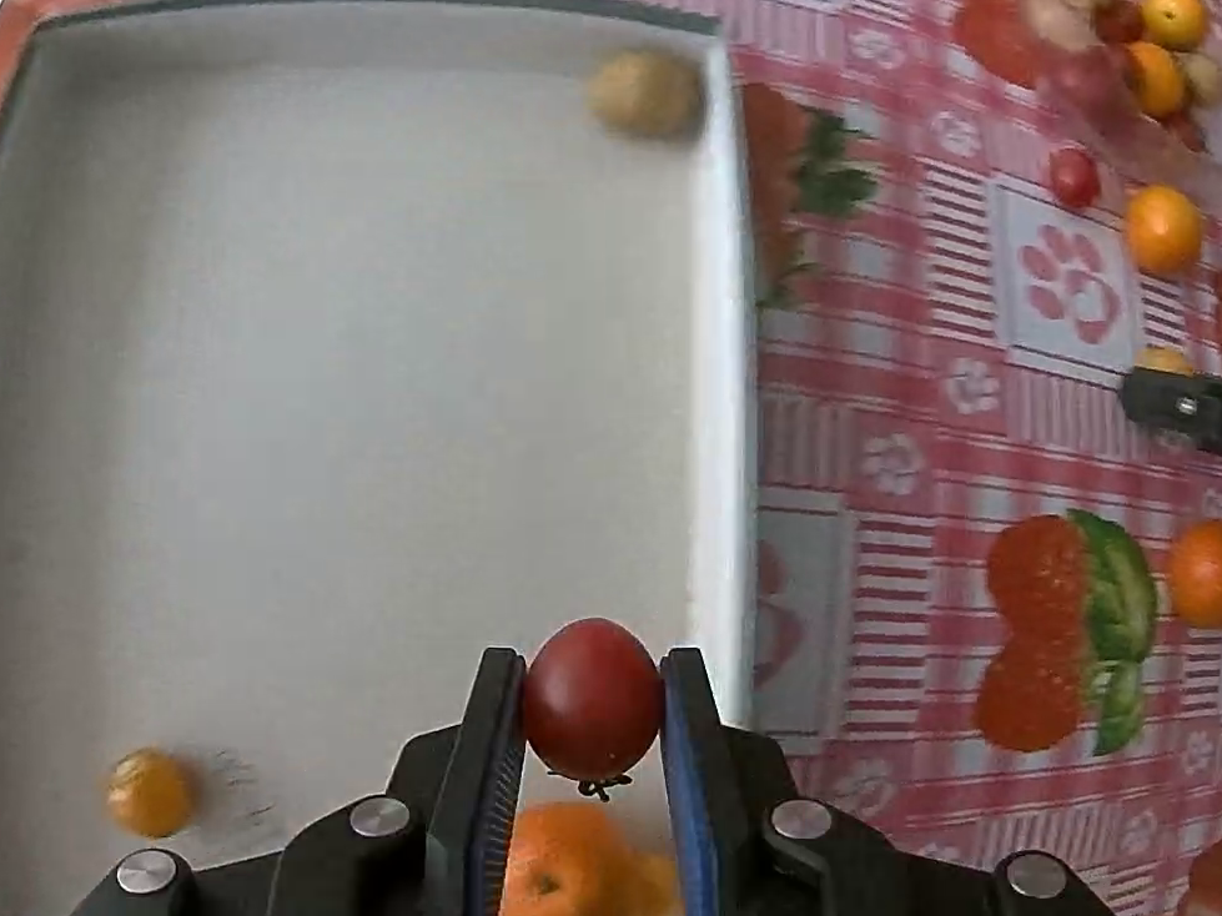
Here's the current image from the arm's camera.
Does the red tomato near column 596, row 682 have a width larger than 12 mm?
yes
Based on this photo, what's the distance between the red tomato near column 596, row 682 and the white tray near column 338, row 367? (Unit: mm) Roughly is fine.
129 mm
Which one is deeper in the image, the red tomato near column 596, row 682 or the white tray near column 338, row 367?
the white tray
